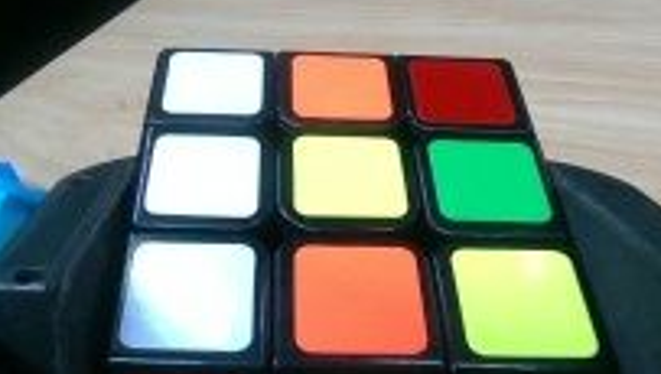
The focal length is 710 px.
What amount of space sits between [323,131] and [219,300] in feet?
0.106

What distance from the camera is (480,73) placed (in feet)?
0.352

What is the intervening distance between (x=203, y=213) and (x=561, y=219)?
1.73 inches

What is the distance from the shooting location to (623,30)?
0.403 metres

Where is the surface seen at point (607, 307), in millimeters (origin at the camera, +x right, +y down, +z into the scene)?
(30, 13, 80)

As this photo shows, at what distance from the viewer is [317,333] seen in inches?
2.86

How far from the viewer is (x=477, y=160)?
9.6 cm

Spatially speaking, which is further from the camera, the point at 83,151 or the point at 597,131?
the point at 83,151

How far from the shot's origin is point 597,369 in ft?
0.251

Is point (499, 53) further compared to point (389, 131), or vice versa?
point (499, 53)

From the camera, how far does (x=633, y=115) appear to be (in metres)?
0.343

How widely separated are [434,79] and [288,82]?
22 mm

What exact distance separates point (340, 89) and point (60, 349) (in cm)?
5.8

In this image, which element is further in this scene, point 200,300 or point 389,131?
point 389,131

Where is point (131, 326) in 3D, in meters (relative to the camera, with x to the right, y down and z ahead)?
(-0.020, 0.014, 0.070)

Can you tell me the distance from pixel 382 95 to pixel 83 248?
0.173 ft

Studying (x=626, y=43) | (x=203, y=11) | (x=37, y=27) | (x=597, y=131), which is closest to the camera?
(x=597, y=131)

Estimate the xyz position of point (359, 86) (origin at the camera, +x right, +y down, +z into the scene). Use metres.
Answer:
(0.004, -0.015, 0.103)

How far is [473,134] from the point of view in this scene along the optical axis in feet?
0.325

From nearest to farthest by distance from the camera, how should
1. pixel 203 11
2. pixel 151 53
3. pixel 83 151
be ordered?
pixel 83 151 → pixel 151 53 → pixel 203 11

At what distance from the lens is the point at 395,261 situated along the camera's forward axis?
3.21 inches

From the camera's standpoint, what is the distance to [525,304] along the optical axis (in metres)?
0.080

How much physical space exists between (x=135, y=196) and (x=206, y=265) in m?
0.012
